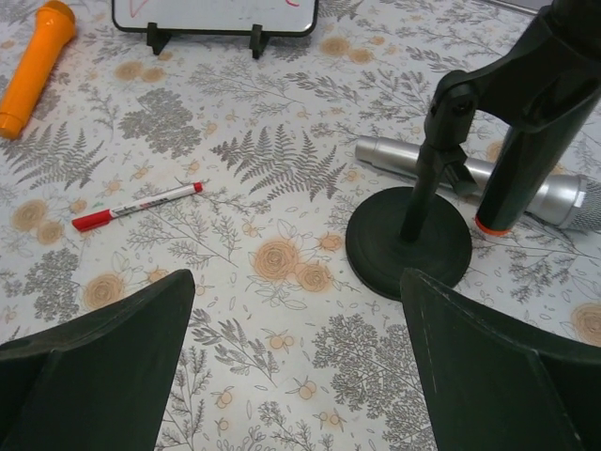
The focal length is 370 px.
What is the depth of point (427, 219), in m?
0.342
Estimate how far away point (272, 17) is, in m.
0.476
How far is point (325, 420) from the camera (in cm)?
28.9
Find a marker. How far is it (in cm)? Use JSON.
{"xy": [100, 218], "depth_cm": 39.1}
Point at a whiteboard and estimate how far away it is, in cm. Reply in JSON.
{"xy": [283, 18], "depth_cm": 47.3}
